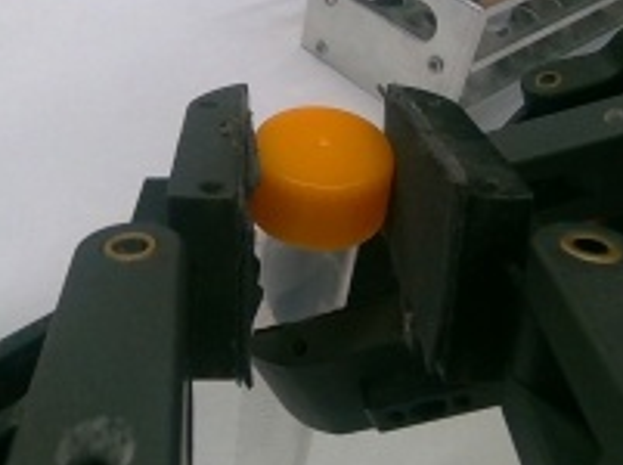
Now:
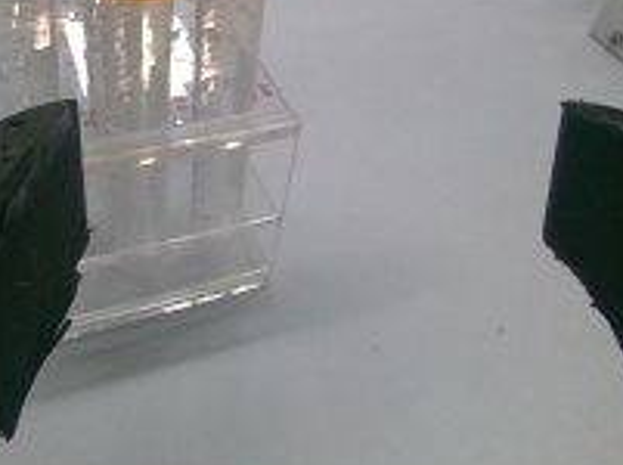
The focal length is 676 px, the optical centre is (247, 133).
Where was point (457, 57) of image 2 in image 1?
[173, 93]
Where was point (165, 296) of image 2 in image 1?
out of view
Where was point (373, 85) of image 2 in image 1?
[87, 138]
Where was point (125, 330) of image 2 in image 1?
out of view
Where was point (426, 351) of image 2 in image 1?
hidden
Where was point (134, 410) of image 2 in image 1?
out of view
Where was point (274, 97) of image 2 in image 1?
out of view
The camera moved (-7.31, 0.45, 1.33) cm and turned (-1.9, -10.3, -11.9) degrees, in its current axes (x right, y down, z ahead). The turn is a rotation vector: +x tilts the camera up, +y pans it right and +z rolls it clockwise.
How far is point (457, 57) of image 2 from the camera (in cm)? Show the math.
Match in image 1: (173, 93)
Lens distortion: small
Without the rotation = (173, 93) rotated by (1.9, 10.3, 11.9) degrees = (306, 69)
Disparity in x = 306 − 457 = -151 px
Pixels from centre = 306 − 247 = 59 px
Depth = (focal length × move right − pixels from centre × move ahead) ÷ disparity = (676 × (-7.31) − 59 × 1.33) ÷ (-151) = (-4941.56 − 78.47) ÷ (-151) = -5020.03 ÷ (-151) = 33.2 cm
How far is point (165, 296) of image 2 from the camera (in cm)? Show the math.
Match in image 1: out of view, so can't triangulate
Depth by eye ≈ 21.3 cm
